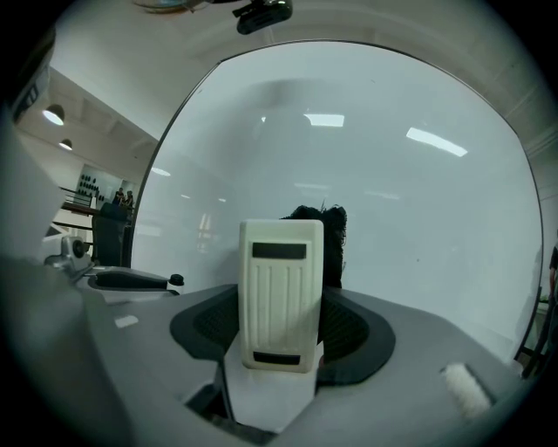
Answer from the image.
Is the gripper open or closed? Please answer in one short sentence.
The gripper appears to be closed around a pale rectangular object.
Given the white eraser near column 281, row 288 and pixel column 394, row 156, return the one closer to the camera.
the white eraser near column 281, row 288
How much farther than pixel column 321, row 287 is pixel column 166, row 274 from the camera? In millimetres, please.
77 mm
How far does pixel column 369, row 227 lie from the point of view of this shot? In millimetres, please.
102 mm
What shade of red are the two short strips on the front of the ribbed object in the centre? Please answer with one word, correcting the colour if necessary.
Black
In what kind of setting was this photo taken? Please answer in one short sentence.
The photo was taken indoors, in front of a large, glossy white board.
